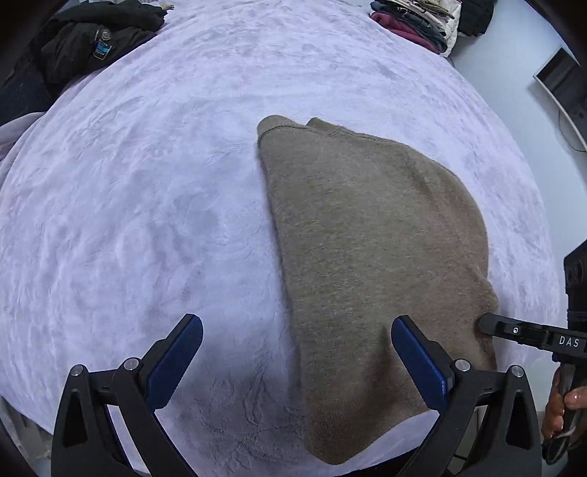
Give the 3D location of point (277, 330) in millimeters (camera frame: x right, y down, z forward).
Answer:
(-14, 64, 171)

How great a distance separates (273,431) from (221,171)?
0.794ft

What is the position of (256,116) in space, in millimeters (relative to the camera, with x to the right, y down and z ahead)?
(-47, -161, 237)

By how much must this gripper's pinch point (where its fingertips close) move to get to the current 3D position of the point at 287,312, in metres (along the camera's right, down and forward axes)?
(-0.006, 0.016, 0.046)

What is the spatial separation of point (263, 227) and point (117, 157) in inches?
8.26

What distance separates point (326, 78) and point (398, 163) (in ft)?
0.701

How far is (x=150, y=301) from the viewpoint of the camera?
6.24 inches

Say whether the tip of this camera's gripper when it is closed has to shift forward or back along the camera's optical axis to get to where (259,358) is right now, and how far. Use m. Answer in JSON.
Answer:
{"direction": "forward", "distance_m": 0.031}

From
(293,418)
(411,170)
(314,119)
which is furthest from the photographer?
(314,119)

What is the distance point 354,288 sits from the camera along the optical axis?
146 millimetres

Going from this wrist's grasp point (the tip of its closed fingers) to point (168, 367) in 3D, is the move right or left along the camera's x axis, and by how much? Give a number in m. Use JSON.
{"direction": "left", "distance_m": 0.050}

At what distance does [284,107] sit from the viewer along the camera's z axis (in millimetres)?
248

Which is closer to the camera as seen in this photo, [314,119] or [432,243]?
[432,243]

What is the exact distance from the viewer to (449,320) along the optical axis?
15.3cm

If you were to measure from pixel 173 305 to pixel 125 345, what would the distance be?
0.063m

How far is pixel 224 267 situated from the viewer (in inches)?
7.09

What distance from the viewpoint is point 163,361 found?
0.223 ft

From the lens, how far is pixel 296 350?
0.553 feet

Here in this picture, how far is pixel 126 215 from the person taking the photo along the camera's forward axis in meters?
0.178

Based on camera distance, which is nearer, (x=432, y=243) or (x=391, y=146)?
(x=432, y=243)

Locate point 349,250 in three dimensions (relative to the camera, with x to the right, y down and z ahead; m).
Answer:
(0.038, 0.001, 0.156)

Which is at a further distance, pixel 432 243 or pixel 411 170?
pixel 411 170

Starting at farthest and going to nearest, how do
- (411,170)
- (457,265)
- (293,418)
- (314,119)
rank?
(314,119) > (411,170) > (457,265) > (293,418)

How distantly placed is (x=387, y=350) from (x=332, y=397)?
47 millimetres

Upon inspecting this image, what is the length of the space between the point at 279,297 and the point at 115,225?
7.04 inches

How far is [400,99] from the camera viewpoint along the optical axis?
304 millimetres

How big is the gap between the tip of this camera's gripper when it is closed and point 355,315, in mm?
40
